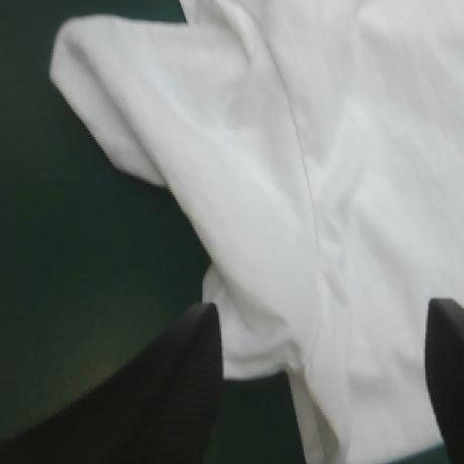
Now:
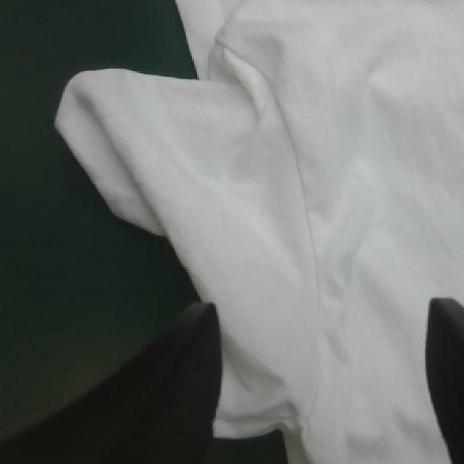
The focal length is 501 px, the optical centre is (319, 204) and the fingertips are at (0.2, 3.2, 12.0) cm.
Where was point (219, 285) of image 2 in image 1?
[220, 230]
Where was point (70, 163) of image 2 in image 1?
[67, 115]
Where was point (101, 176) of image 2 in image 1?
[98, 126]
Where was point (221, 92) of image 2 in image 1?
[211, 36]
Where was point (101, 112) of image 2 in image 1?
[94, 62]
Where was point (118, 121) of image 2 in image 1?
[112, 71]
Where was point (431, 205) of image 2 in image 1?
[424, 146]
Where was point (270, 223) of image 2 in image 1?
[267, 169]
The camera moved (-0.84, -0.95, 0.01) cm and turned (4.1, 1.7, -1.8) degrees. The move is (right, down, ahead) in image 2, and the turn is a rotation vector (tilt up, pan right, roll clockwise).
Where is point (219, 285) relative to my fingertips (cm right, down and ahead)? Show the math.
Same point in image 1: (220, 230)
Lens distortion: small
Without the rotation = (220, 230) rotated by (-4.1, -1.7, 1.8) degrees = (202, 263)
Parallax in y = 263 - 285 = -22 px
Pixels from centre = 263 - 204 = 59 px
Depth = (focal length · move down - pixels from centre · move ahead) / parallax = (501 · (-0.95) - 59 · 0.01) / (-22) = (-475.95 - 0.59) / (-22) = -476.54 / (-22) = 21.7 cm
Right of the camera = (x - centre x) · depth / focal length = (219 - 319) · 21.7 / 501 = -4.3 cm
Down from the camera = (y - centre y) · depth / focal length = (285 - 204) · 21.7 / 501 = 3.5 cm
Offset = (right, down, depth) - fingertips = (-4.3, 3.5, 21.7) - (0.2, 3.2, 12.0) = (-4.5, 0.3, 9.7) cm
Between the fingers? no
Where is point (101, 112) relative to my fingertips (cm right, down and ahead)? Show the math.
Same point in image 1: (94, 62)
Lens distortion: small
Without the rotation = (94, 62) rotated by (-4.1, -1.7, 1.8) degrees = (84, 91)
Parallax in y = 91 - 112 = -21 px
Pixels from centre = 91 - 204 = -113 px
Depth = (focal length · move down - pixels from centre · move ahead) / parallax = (501 · (-0.95) - (-113) · 0.01) / (-21) = (-475.95 - (-1.13)) / (-21) = -474.82 / (-21) = 22.6 cm
Right of the camera = (x - centre x) · depth / focal length = (101 - 319) · 22.6 / 501 = -9.8 cm
Down from the camera = (y - centre y) · depth / focal length = (112 - 204) · 22.6 / 501 = -4.2 cm
Offset = (right, down, depth) - fingertips = (-9.8, -4.2, 22.6) - (0.2, 3.2, 12.0) = (-10.0, -7.4, 10.6) cm
Between the fingers? no
